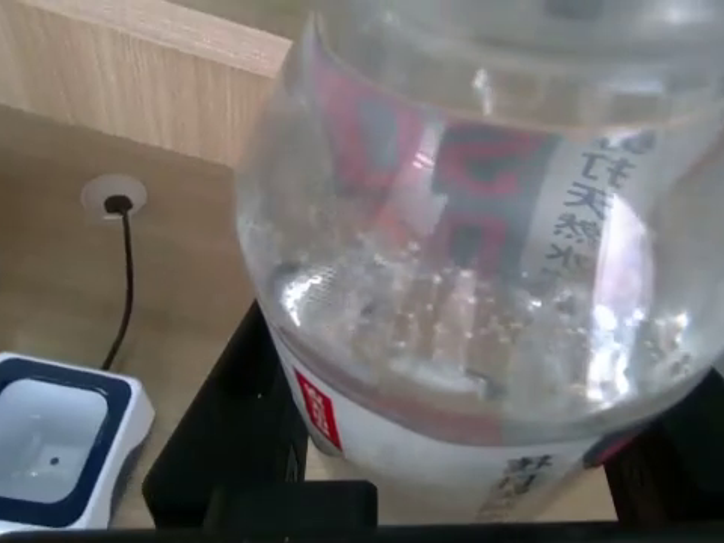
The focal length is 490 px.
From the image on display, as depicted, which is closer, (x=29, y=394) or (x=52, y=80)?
(x=29, y=394)

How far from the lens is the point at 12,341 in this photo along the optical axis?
40.2 cm

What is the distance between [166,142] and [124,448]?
12.48 inches

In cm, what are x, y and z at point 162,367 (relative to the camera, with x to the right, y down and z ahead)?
(-16.6, 8.0, 41.8)

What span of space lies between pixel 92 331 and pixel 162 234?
0.366ft

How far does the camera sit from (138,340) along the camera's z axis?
42.6 cm

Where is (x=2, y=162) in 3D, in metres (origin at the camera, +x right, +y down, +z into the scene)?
(-0.342, -0.104, 0.483)

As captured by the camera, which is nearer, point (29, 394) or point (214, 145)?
point (29, 394)

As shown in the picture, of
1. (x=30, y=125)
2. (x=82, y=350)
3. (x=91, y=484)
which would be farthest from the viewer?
(x=30, y=125)

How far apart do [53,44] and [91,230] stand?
6.53 inches

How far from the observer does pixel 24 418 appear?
0.314 metres

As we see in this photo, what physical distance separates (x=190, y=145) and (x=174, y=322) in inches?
7.49

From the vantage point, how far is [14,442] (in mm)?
307

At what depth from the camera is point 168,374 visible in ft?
1.361

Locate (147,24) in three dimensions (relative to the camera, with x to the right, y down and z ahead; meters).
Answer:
(-0.109, -0.125, 0.252)

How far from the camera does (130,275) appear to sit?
0.453 m

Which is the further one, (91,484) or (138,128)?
(138,128)

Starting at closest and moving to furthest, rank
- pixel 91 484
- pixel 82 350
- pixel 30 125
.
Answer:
pixel 91 484 < pixel 82 350 < pixel 30 125

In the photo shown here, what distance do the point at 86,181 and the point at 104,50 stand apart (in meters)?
0.126

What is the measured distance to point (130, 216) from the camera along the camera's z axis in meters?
0.488

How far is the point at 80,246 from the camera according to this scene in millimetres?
462

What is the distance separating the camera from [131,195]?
1.639 feet

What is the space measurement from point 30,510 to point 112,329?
0.162 meters
